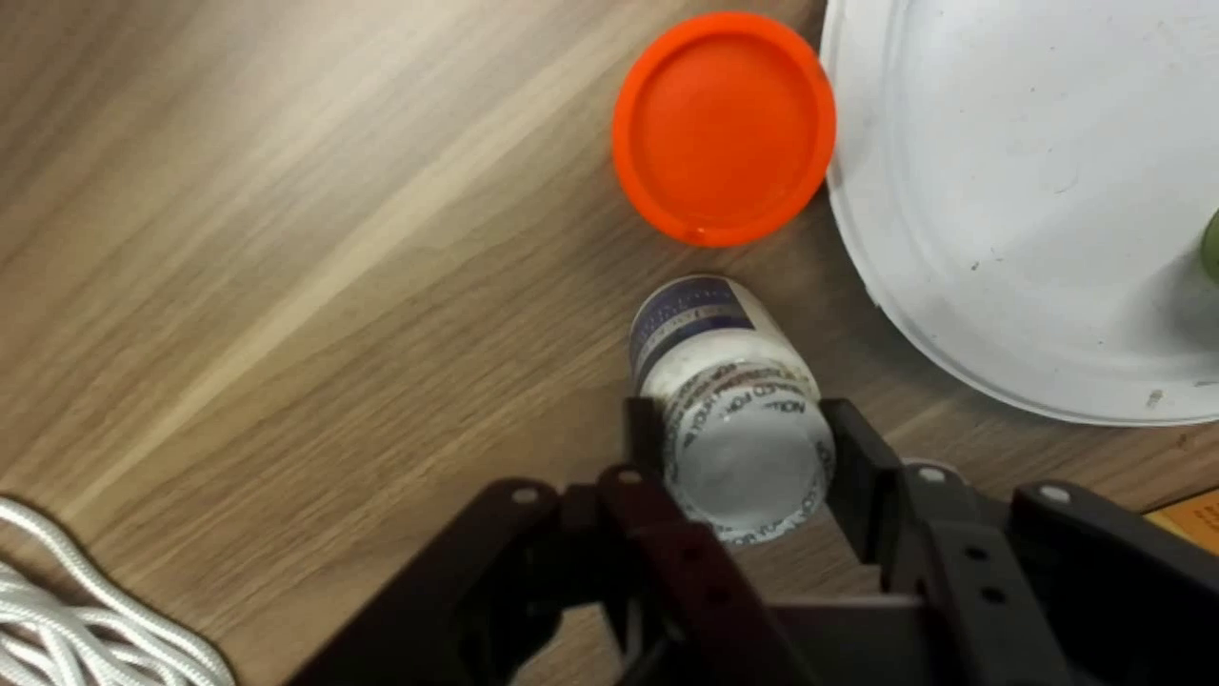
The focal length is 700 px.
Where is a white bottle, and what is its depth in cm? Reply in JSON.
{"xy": [748, 473], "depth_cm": 15.2}
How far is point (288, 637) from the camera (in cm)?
28.5
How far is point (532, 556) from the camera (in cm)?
11.1
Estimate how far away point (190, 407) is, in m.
0.250
